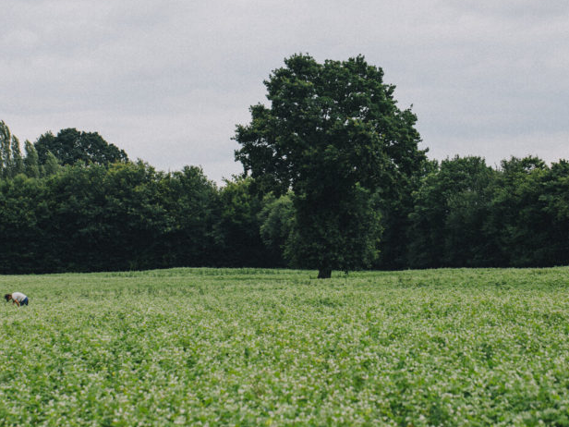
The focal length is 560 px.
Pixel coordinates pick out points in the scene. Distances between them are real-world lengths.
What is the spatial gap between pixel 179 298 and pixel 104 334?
1110 centimetres

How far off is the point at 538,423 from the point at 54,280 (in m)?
50.5

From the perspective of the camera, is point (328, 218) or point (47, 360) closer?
point (47, 360)

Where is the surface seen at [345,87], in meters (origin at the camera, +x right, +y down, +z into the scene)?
(4.38, -9.17, 41.40)

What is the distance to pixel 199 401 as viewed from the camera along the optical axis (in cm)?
964

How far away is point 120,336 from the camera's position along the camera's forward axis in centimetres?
1579

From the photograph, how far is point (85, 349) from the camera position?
46.0 feet

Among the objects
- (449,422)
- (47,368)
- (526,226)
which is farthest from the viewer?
(526,226)

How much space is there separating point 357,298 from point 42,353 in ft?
46.3

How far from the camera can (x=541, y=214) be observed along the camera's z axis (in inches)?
2730

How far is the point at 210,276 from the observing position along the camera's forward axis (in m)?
52.1

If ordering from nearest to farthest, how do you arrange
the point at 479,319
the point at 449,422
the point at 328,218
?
the point at 449,422 < the point at 479,319 < the point at 328,218

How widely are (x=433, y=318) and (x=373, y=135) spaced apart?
22450mm

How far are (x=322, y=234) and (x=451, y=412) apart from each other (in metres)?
33.6

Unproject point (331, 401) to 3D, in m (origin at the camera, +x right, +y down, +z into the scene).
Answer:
(0.76, 3.15, 9.52)

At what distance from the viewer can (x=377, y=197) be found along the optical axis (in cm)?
6622

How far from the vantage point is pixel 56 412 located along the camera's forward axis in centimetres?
927

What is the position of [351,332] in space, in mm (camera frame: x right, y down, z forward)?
(1789, 3231, 15514)

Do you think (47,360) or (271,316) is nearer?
(47,360)

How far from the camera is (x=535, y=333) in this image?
14.8 m

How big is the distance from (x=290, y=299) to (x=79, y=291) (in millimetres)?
17652

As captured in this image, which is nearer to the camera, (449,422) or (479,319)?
(449,422)

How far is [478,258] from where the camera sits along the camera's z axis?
77.3m
